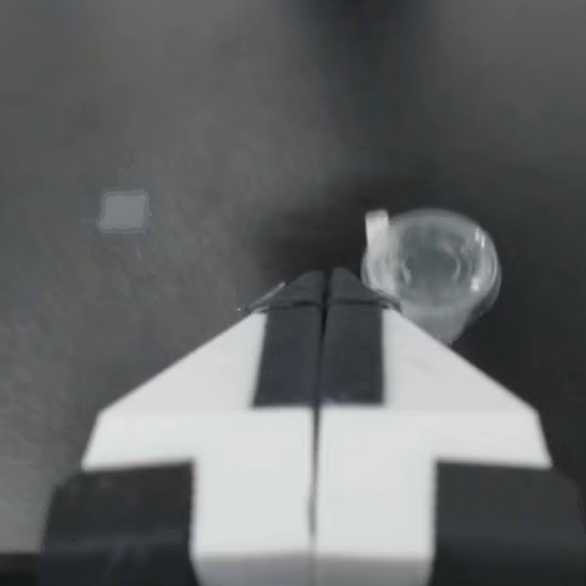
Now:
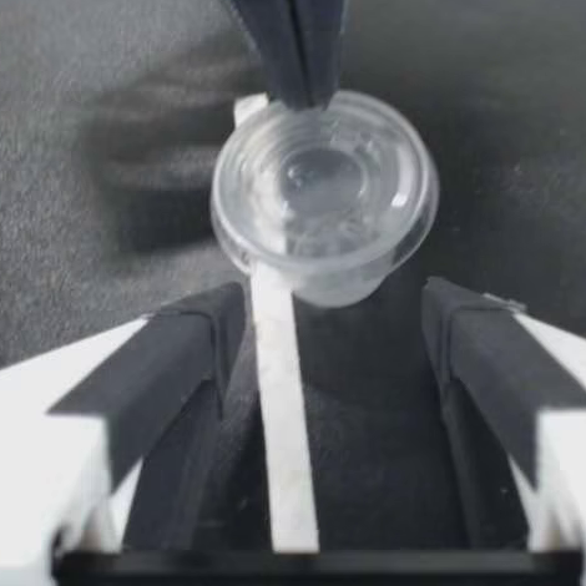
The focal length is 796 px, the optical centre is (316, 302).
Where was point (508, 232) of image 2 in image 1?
[535, 317]
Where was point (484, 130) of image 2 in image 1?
[524, 254]
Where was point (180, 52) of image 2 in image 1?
[328, 187]
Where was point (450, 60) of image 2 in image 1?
[505, 209]
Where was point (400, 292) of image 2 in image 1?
[465, 345]
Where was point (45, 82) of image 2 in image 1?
[239, 197]
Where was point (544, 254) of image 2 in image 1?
[557, 332]
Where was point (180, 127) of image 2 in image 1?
[327, 233]
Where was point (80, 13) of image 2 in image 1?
[263, 156]
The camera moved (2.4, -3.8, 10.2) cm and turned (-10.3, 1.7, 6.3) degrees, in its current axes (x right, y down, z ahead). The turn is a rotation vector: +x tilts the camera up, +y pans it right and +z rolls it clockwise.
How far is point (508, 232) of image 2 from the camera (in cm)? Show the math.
Match in image 1: (535, 317)
Lens distortion: small
Without the rotation = (535, 317) rotated by (10.3, -1.7, -6.3) degrees = (505, 150)
Shift in y = 150 - 232 = -82 px
Pixels from centre = 150 - 302 = -152 px
Depth = (focal length * move down - pixels from centre * move ahead) / shift = (796 * (-3.8) - (-152) * 10.2) / (-82) = (-3024.8 - (-1550.4)) / (-82) = -1474.4 / (-82) = 18.0 cm
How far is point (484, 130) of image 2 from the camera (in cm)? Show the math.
Match in image 1: (524, 254)
Lens distortion: small
Without the rotation = (524, 254) rotated by (10.3, -1.7, -6.3) degrees = (490, 86)
Shift in y = 86 - 130 = -44 px
Pixels from centre = 86 - 302 = -216 px
Depth = (focal length * move down - pixels from centre * move ahead) / shift = (796 * (-3.8) - (-216) * 10.2) / (-44) = (-3024.8 - (-2203.2)) / (-44) = -821.6 / (-44) = 18.7 cm
